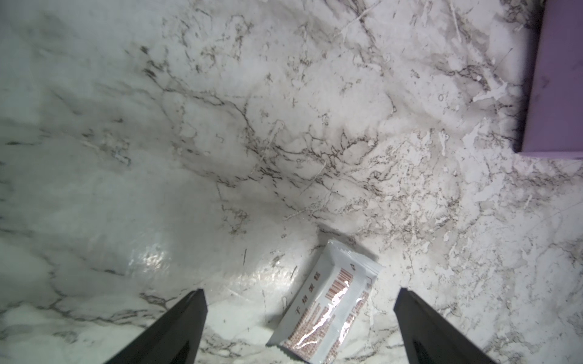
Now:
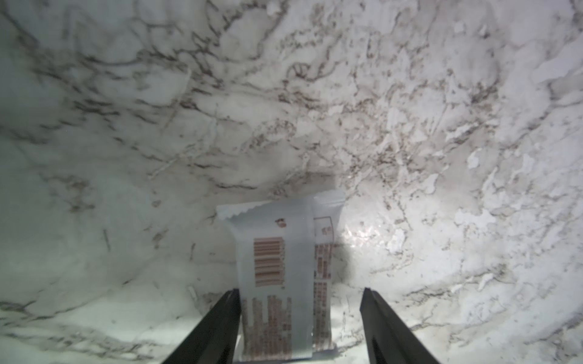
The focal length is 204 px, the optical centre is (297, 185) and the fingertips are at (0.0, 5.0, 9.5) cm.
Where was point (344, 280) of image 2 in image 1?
[374, 303]
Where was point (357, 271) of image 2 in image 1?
[383, 298]
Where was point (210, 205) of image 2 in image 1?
[313, 242]
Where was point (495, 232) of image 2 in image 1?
[453, 281]
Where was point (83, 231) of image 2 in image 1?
[232, 248]
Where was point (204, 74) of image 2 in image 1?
[331, 167]
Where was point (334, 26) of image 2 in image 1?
[395, 157]
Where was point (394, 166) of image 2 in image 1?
[410, 234]
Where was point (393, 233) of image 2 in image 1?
[404, 274]
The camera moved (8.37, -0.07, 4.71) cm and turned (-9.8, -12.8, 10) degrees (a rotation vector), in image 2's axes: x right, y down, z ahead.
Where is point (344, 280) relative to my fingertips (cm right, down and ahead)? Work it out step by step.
In image 1: (374, 303)
Lens distortion: small
Without the rotation = (374, 303) rotated by (9.8, 12.8, -10) degrees = (441, 252)
Shift in x = 441 - 344 = 97 px
Pixels from centre = 441 - 297 = 144 px
Depth = (focal length * move right - pixels from centre * move ahead) / shift = (204 * 8.37 - 144 * 4.71) / 97 = (1707.48 - 678.24) / 97 = 1029.24 / 97 = 10.6 cm
Right of the camera ≈ 2.4 cm
Down from the camera ≈ 4.6 cm
From the fingertips = (right, down, depth) - fingertips = (2.4, 4.6, 10.6) - (0.0, 5.0, 9.5) = (2.4, -0.4, 1.1) cm
Between the fingers? maybe
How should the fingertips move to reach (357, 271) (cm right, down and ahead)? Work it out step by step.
In image 1: (383, 298)
Lens distortion: small
Without the rotation = (383, 298) rotated by (9.8, 12.8, -10) degrees = (451, 247)
Shift in x = 451 - 357 = 94 px
Pixels from centre = 451 - 297 = 154 px
Depth = (focal length * move right - pixels from centre * move ahead) / shift = (204 * 8.37 - 154 * 4.71) / 94 = (1707.48 - 725.34) / 94 = 982.14 / 94 = 10.4 cm
Right of the camera ≈ 3.1 cm
Down from the camera ≈ 4.1 cm
From the fingertips = (right, down, depth) - fingertips = (3.1, 4.1, 10.4) - (0.0, 5.0, 9.5) = (3.1, -0.9, 0.9) cm
Between the fingers? maybe
